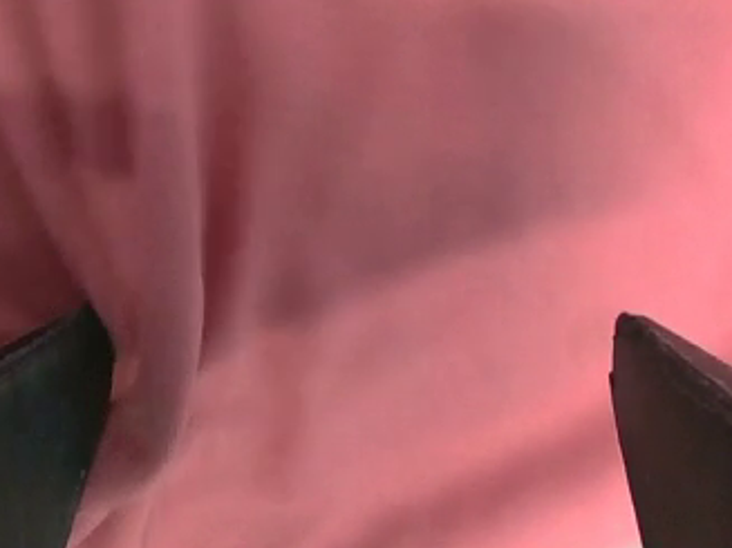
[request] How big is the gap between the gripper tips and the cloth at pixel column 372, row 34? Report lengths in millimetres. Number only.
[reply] 50
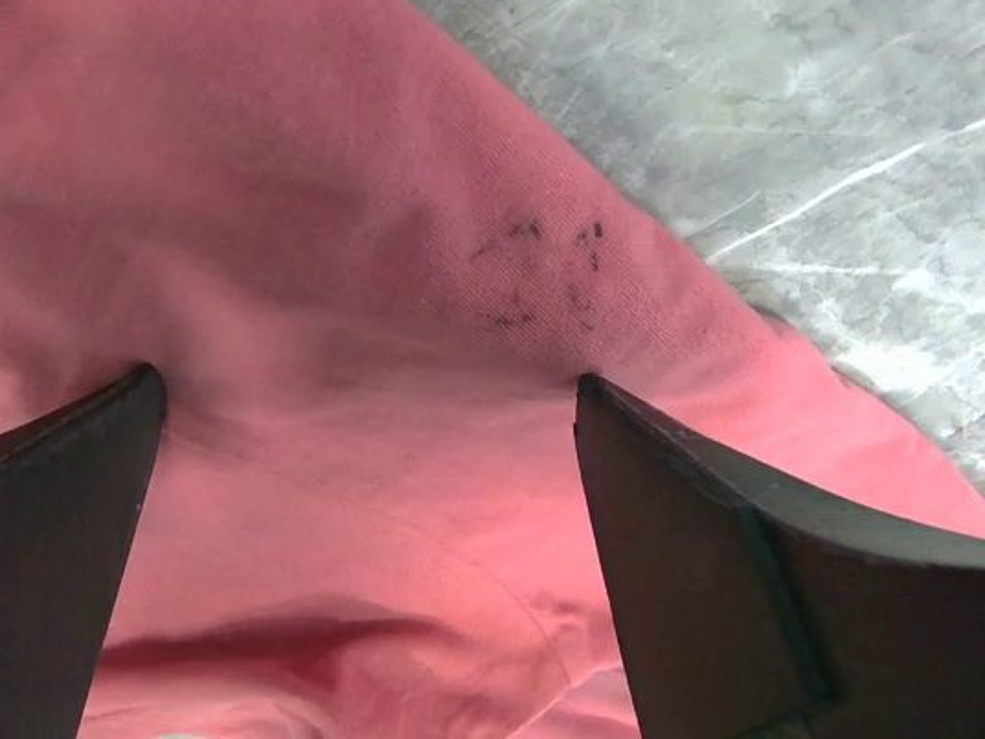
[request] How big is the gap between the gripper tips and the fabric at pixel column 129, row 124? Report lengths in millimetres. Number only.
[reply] 69
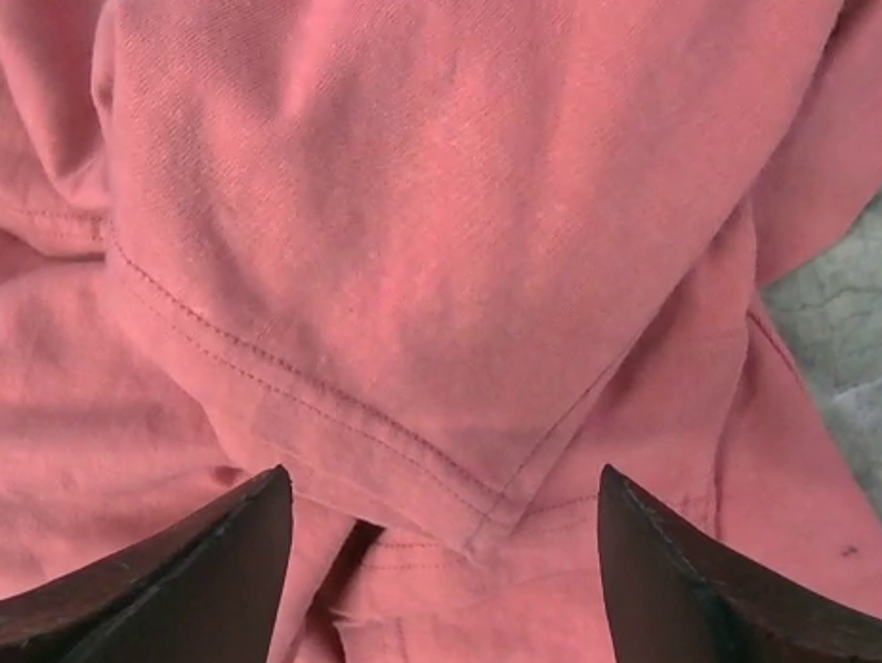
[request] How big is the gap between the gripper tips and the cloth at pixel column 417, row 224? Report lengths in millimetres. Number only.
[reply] 54
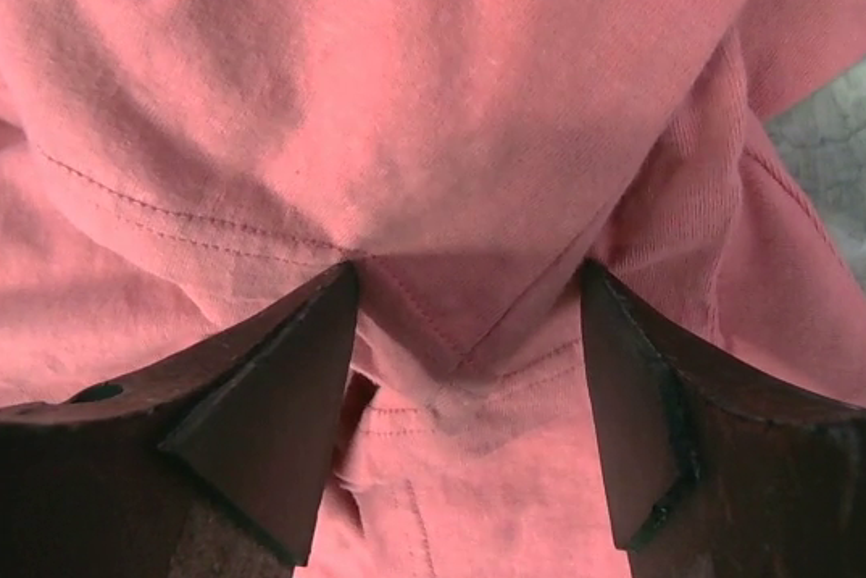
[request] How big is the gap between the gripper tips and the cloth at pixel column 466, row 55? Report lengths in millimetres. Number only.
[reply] 62
